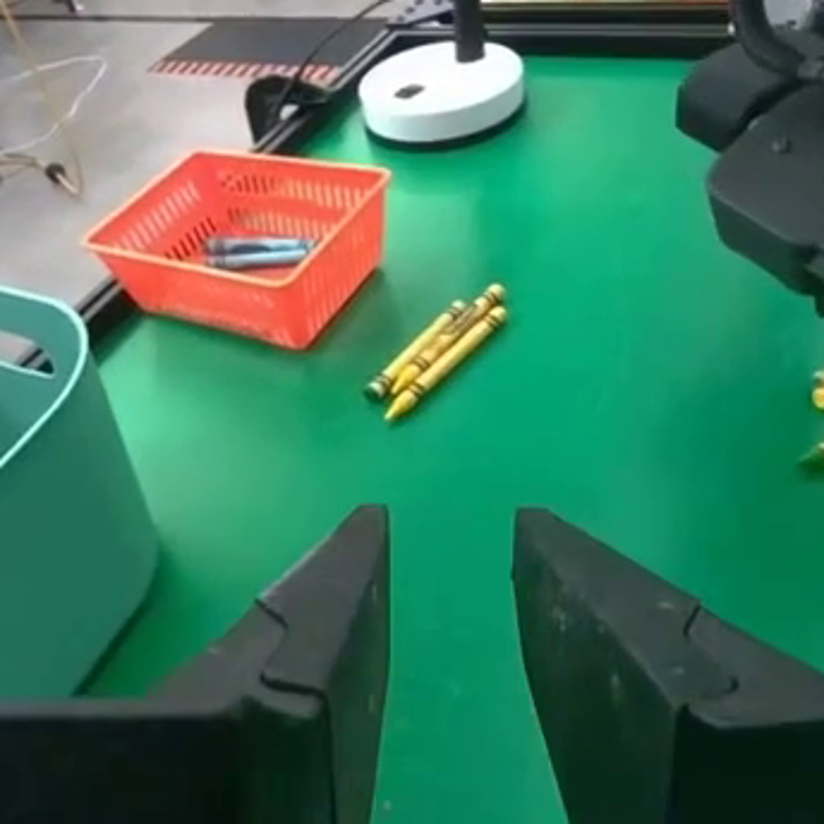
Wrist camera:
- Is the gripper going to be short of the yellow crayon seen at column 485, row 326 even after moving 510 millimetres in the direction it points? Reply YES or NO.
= NO
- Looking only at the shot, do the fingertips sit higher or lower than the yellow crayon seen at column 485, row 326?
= lower
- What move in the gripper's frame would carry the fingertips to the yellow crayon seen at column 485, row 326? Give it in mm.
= right: 42, down: 45, forward: 298
